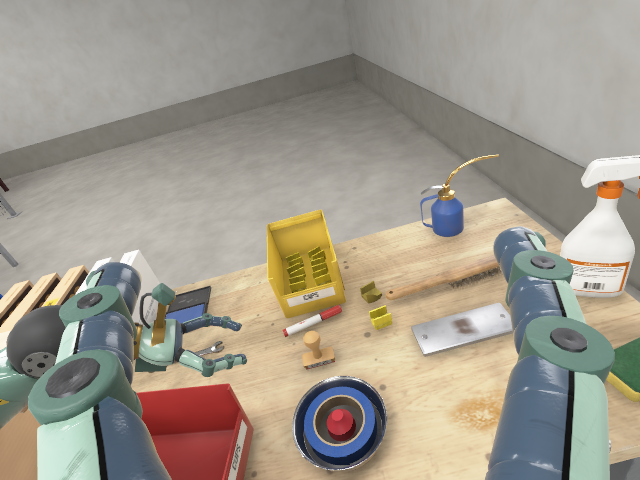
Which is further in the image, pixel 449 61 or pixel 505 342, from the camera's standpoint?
pixel 449 61

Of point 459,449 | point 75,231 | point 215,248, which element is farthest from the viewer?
point 75,231

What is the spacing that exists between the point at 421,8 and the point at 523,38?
1.55 meters

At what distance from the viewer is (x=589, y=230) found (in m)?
0.63

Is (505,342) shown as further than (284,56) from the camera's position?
No

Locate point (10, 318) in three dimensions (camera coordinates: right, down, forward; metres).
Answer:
(-0.694, 0.176, 0.825)

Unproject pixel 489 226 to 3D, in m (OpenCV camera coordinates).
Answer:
(0.432, -0.034, 0.937)

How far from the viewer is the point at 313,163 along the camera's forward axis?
3.99 meters

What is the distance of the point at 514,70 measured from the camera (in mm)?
2219

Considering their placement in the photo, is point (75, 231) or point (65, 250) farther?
point (75, 231)

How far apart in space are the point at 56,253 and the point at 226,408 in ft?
12.81

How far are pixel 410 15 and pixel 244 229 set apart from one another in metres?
2.62

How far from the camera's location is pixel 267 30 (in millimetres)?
6267

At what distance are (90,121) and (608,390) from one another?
799.4cm

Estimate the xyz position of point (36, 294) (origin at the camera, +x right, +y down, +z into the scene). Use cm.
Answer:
(-68.3, 13.1, 88.7)

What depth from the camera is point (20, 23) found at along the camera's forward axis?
578.0 cm

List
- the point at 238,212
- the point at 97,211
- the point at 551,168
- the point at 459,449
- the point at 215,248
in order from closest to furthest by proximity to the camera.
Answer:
the point at 459,449, the point at 551,168, the point at 215,248, the point at 238,212, the point at 97,211

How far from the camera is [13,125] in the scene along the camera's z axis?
6.53m

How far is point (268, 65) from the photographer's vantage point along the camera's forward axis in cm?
655.3

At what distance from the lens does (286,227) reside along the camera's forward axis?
38.21 inches

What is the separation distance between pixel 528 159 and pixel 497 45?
0.75m

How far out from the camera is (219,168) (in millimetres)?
4580

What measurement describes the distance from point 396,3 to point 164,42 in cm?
419.9
